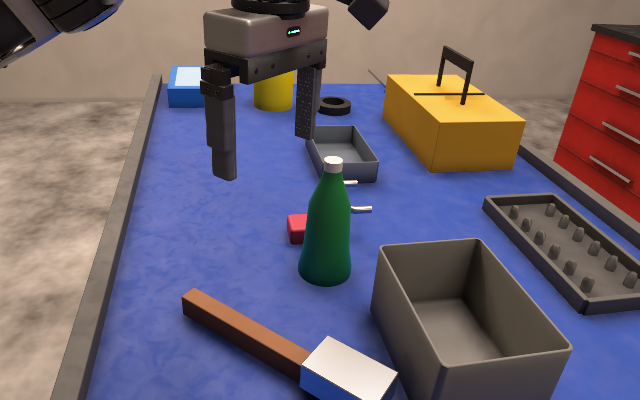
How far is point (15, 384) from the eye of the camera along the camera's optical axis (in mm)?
1607

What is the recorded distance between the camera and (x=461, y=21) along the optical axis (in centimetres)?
418.8

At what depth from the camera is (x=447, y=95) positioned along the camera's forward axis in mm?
1281

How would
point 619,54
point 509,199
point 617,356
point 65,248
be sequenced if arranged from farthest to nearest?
point 619,54
point 65,248
point 509,199
point 617,356

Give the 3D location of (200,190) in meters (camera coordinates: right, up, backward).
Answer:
(-0.252, 0.020, -1.028)

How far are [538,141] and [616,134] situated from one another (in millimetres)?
1226

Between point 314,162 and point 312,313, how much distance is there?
19.19 inches

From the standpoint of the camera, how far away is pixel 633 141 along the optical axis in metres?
2.455

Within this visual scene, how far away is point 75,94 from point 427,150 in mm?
3540

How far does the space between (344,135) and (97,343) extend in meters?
0.803

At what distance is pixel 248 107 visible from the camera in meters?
1.483

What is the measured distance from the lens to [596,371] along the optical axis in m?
0.667

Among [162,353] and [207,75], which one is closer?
[207,75]

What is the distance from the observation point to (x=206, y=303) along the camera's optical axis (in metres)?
0.685

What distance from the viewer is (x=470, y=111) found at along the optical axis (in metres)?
1.180

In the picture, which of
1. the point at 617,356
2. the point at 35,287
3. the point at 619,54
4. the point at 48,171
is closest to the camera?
the point at 617,356

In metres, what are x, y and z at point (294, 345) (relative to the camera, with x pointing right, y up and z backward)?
(-0.033, -0.188, -0.628)

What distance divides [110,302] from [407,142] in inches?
33.38

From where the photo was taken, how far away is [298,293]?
767mm

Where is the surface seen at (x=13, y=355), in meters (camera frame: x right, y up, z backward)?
(-1.075, -0.546, -1.708)

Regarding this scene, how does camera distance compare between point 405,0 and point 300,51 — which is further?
point 405,0

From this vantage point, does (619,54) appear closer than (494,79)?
Yes

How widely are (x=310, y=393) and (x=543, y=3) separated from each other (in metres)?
4.597
